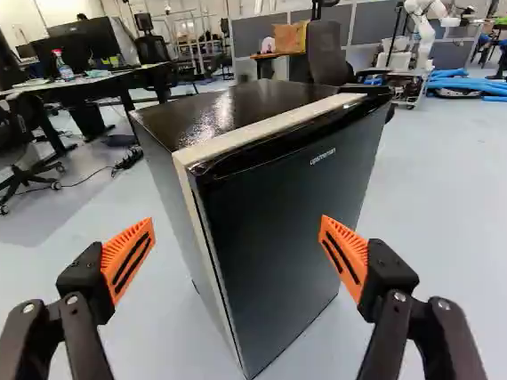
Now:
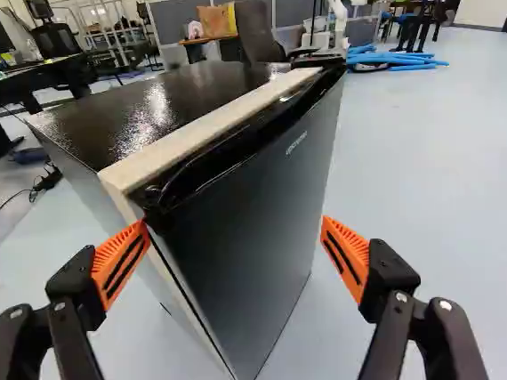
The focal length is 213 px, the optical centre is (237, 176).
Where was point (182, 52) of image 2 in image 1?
[253, 65]
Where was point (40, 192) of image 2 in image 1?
[119, 170]
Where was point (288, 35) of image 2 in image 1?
[363, 53]
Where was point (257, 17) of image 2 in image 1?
[328, 37]
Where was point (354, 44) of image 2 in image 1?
[440, 66]
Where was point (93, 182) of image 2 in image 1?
[167, 160]
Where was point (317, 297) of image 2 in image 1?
[339, 319]
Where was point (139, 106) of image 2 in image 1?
[206, 112]
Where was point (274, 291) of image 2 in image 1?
[289, 289]
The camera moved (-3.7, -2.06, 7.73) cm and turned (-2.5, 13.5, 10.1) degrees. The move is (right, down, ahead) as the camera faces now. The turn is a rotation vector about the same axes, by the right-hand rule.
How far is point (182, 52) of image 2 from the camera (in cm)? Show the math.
Match in image 1: (253, 65)
Lens distortion: small
Without the rotation = (253, 65) rotated by (2.5, -13.5, -10.1) degrees = (181, 54)
Parallax in y = 54 - 52 = 2 px, too small to triangulate
Depth by eye ≈ 304.5 cm
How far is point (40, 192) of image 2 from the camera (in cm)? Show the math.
Match in image 1: (119, 170)
Lens distortion: small
Without the rotation = (119, 170) rotated by (2.5, -13.5, -10.1) degrees = (42, 188)
Parallax in y = 188 - 192 = -4 px, too small to triangulate
Depth by eye ≈ 153.6 cm
